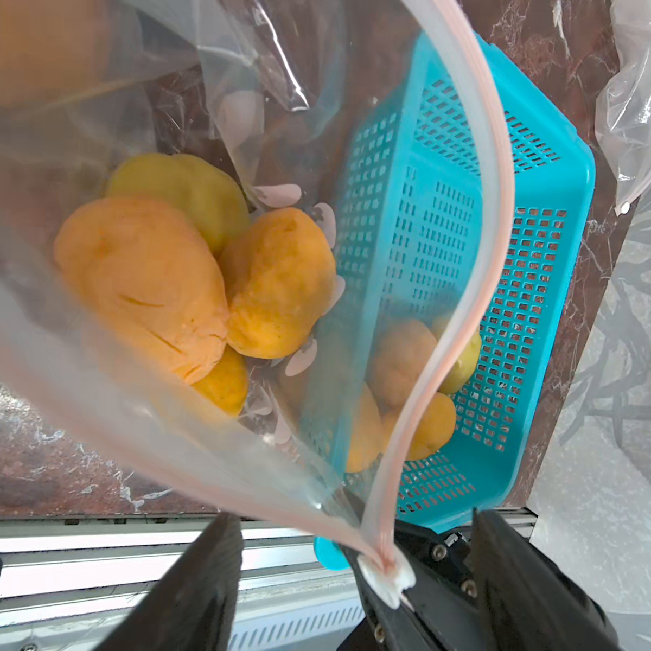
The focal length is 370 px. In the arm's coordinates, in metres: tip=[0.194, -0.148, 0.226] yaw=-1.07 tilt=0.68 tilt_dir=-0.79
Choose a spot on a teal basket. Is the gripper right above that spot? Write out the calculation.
Teal basket: pixel (418, 213)
Going straight down, the gripper lands at: (167, 325)
Gap right in the picture: about 0.244 m
Gap up in the picture: about 0.068 m
Picture right, in the arm's axes = (cos(yaw), sin(yaw)) = (cos(-1.07), sin(-1.07)) = (0.480, -0.877)
Picture up, in the arm's axes = (-sin(yaw), cos(yaw)) = (0.877, 0.480)
Move = gap right * picture right + gap up * picture up = 0.244 * (0.480, -0.877) + 0.068 * (0.877, 0.480) = (0.177, -0.181) m
New position = tip + move = (0.194, -0.148) + (0.177, -0.181) = (0.371, -0.329) m
Length of the move = sqrt(0.177^2 + (-0.181)^2) = 0.253 m
Lined up (within 0.02 m)? 0.253 >= 0.02, so no
